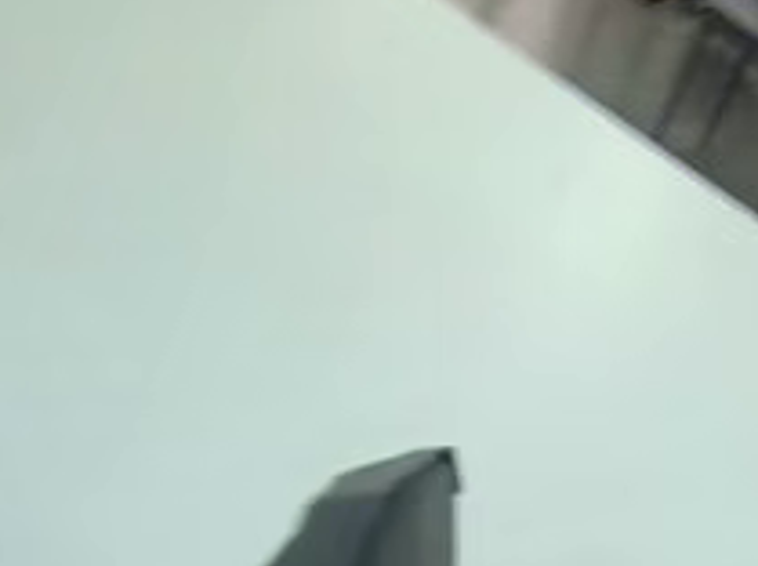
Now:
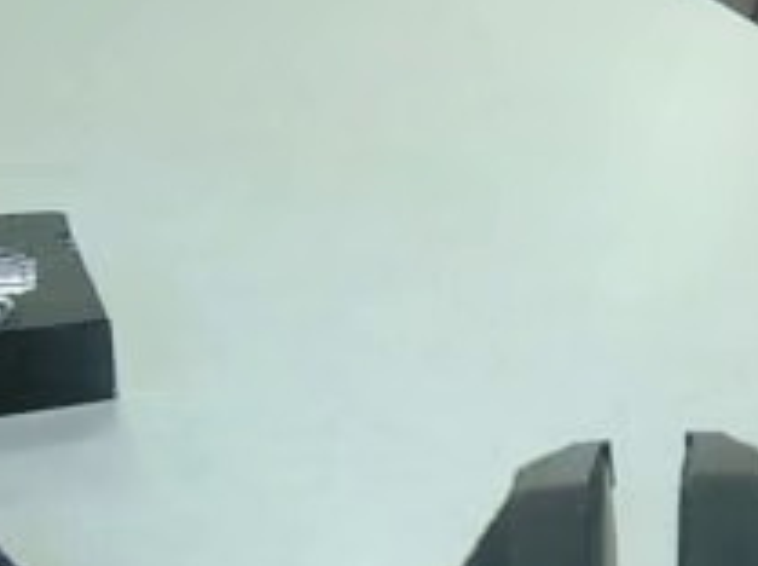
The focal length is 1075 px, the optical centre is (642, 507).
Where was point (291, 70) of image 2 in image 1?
[185, 170]
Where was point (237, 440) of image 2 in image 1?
[90, 556]
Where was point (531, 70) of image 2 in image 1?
[428, 183]
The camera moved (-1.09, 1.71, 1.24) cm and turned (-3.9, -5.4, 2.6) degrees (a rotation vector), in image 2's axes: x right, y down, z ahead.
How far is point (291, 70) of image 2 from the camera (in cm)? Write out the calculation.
Same point in image 1: (185, 170)
Lens distortion: small
With the camera's turn undone = (185, 170) rotated by (3.9, 5.4, -2.6) degrees = (275, 120)
Disparity in y = 120 - 70 = 50 px
Pixels from centre = 120 - 507 = -387 px
Depth = (focal length · move down - pixels from centre · move ahead) / disparity = (1075 · 1.71 - (-387) · 1.24) / 50 = (1838.25 - (-479.88)) / 50 = 2318.13 / 50 = 46.4 cm
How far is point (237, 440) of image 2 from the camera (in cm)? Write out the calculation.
Same point in image 1: (90, 556)
Lens distortion: small
With the camera's turn undone = (90, 556) rotated by (3.9, 5.4, -2.6) degrees = (214, 504)
Disparity in y = 504 - 440 = 64 px
Pixels from centre = 504 - 507 = -3 px
Depth = (focal length · move down - pixels from centre · move ahead) / disparity = (1075 · 1.71 - (-3) · 1.24) / 64 = (1838.25 - (-3.72)) / 64 = 1841.97 / 64 = 28.8 cm
